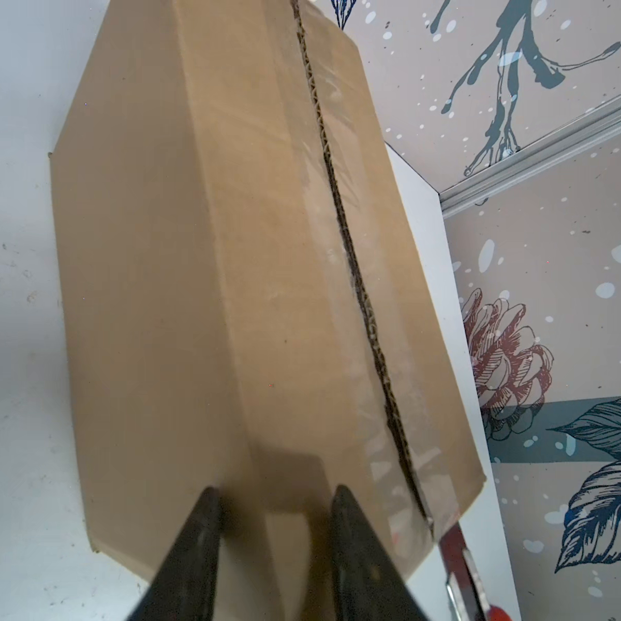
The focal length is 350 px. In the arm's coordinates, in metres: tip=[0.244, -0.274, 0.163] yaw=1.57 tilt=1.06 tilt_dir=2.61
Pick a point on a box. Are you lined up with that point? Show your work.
Box: pixel (209, 269)
Where the gripper would land if lowered vertically: (271, 504)
Gap right in the image ≈ -0.027 m
Gap up in the image ≈ 0.054 m
Image right, in the arm's axes = (cos(yaw), sin(yaw)) = (cos(1.57), sin(1.57)) = (0.001, 1.000)
Image up, in the arm's axes = (-sin(yaw), cos(yaw)) = (-1.000, 0.001)
Move = gap right × image right + gap up × image up = -0.027 × (0.001, 1.000) + 0.054 × (-1.000, 0.001) = (-0.054, -0.027) m
Target = tip + move = (0.244, -0.274) + (-0.054, -0.027) = (0.190, -0.301) m
Length of the move = √((-0.054)² + (-0.027)²) = 0.060 m
Lined up (within 0.02 m)? 0.060 ≥ 0.02, so no
